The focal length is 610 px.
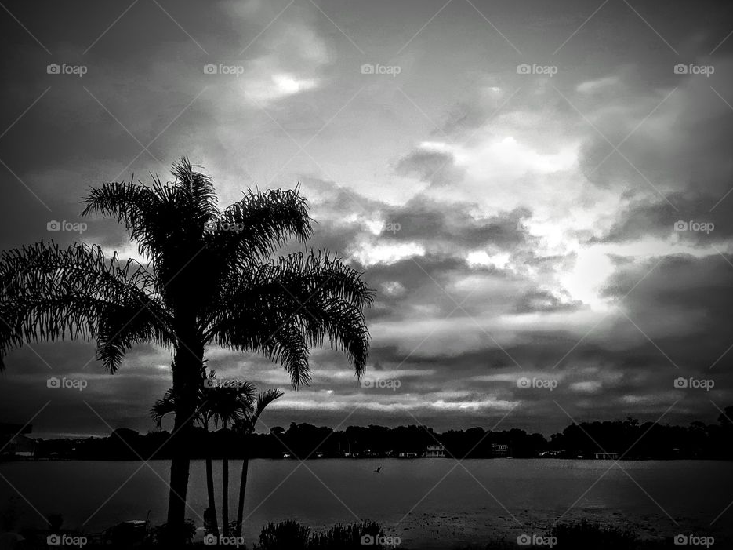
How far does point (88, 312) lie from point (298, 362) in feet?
15.1

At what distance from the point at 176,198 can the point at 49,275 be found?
3.08m

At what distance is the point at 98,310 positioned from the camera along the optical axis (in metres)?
13.1

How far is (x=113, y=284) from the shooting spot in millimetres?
13520

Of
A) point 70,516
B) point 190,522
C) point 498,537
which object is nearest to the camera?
point 190,522

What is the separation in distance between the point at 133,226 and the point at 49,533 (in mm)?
9106

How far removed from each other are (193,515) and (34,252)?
39.4 metres

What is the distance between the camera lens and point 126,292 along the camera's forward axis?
13622mm

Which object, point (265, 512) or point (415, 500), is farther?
point (415, 500)

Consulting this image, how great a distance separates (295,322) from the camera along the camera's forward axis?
13872mm

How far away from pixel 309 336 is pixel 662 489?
8027 cm

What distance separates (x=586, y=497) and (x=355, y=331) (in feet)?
207

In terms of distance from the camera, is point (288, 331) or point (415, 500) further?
point (415, 500)

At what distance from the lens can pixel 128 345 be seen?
1388cm

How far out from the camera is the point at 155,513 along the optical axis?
54.0m

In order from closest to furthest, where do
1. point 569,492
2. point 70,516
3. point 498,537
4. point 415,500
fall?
1. point 498,537
2. point 70,516
3. point 415,500
4. point 569,492

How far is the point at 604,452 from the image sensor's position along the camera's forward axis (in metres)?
44.0

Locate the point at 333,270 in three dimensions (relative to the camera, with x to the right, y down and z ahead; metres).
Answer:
(-0.78, -0.11, 14.44)

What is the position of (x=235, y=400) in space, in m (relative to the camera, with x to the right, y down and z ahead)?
(-3.47, 3.33, 16.28)

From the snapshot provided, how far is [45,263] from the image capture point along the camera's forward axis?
1278 cm

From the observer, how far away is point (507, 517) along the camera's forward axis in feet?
133

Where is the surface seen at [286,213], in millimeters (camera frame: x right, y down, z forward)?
(-1834, -1418, 14058)

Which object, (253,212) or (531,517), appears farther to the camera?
(531,517)
